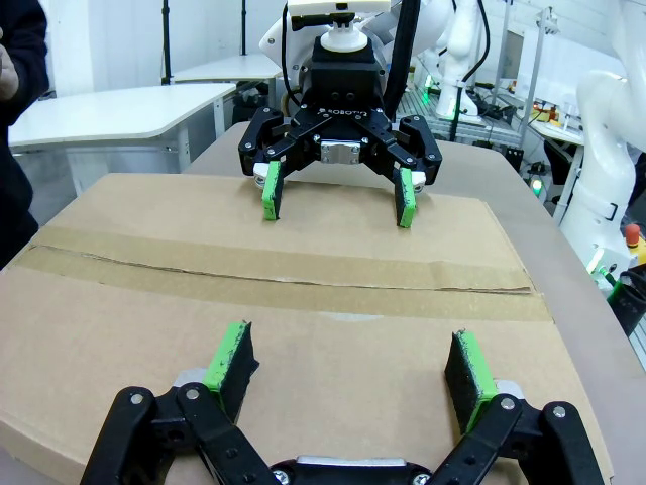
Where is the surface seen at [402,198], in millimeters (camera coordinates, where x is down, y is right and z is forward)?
(-33, 52, 236)

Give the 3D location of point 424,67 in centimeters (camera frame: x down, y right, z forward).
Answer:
(-118.5, 66.3, 214.5)

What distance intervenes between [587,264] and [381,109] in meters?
0.52

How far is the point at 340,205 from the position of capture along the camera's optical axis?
0.26m

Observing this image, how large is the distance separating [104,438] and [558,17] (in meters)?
3.71

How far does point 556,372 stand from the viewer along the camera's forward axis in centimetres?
13.8

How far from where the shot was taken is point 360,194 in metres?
0.27

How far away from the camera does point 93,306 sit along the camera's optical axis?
16.1 centimetres

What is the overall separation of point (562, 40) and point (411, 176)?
1675 mm

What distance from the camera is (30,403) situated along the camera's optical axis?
0.11 m

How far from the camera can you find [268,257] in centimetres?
20.9

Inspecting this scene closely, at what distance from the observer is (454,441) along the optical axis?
11.5cm

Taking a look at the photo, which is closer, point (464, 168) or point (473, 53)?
point (464, 168)

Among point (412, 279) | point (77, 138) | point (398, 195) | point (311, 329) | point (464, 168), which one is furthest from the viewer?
point (77, 138)

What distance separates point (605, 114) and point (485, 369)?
60.8 centimetres

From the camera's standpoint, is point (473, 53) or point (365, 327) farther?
point (473, 53)

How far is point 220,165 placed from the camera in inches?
22.96

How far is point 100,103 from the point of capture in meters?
1.06

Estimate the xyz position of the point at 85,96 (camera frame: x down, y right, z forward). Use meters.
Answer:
(-0.634, -0.996, 1.214)

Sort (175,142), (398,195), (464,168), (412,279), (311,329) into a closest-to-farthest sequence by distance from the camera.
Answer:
(311,329)
(412,279)
(398,195)
(464,168)
(175,142)

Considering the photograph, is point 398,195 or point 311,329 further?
point 398,195

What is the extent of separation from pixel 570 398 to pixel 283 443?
0.399 ft

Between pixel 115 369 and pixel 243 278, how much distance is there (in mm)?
84
